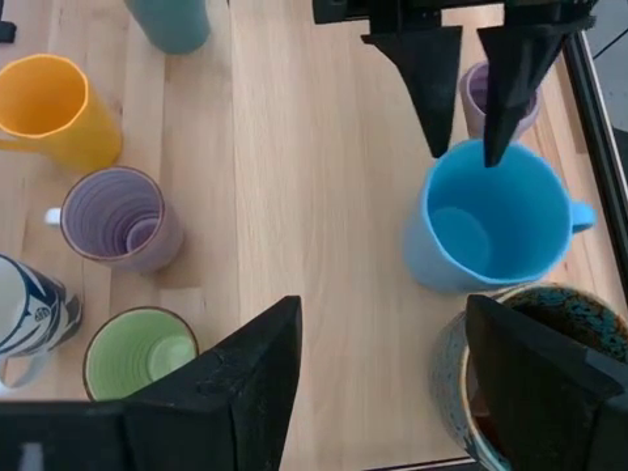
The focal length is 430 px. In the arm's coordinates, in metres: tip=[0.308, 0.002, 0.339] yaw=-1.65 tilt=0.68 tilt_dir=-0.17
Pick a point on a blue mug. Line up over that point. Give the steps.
Blue mug: at (483, 234)
Where the gripper would land: (341, 355)
Error right in the picture ≈ 0.108 m
Error up in the picture ≈ 0.090 m
Picture right, in the arm's axes = (cos(yaw), sin(yaw)) = (cos(-1.65), sin(-1.65)) = (-0.079, -0.997)
Picture up, in the arm's axes = (-sin(yaw), cos(yaw)) = (0.997, -0.079)
Move = error right × picture right + error up × picture up = 0.108 × (-0.079, -0.997) + 0.090 × (0.997, -0.079) = (0.081, -0.115) m
Target = tip + move = (0.308, 0.002) + (0.081, -0.115) = (0.389, -0.113) m
Distance to move = √(0.081² + (-0.115)²) = 0.141 m
Lined up before the move (within 0.02 m)? 0.141 ≥ 0.02, so no
